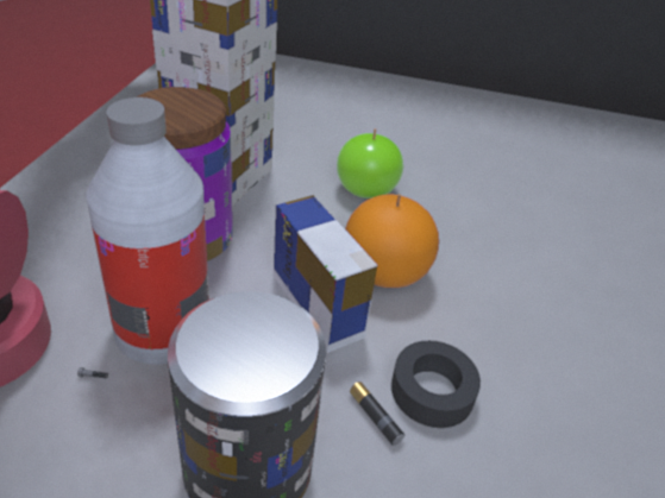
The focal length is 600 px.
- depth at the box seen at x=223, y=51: 0.446 meters
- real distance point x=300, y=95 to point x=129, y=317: 0.423 meters
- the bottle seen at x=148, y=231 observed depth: 0.330 meters
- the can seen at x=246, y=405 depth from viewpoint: 0.259 meters
